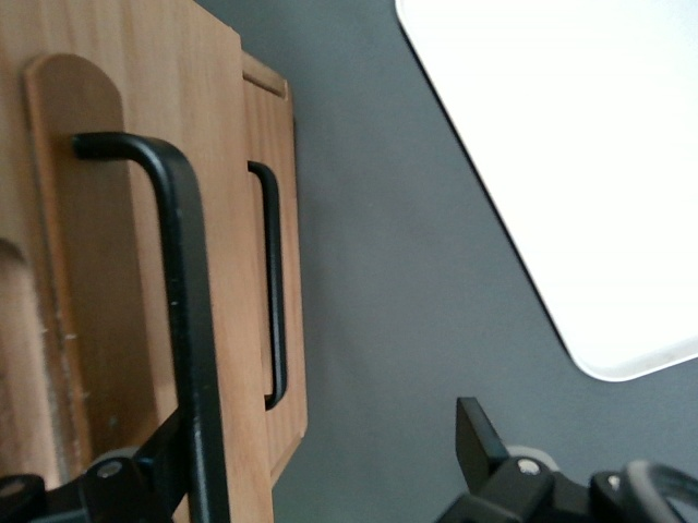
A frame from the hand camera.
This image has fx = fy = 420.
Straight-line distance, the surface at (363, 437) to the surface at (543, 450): 0.173 m.
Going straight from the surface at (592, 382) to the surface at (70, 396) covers 0.392 m.
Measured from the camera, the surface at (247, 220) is 0.217 m away.
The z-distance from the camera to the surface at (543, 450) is 0.391 m.
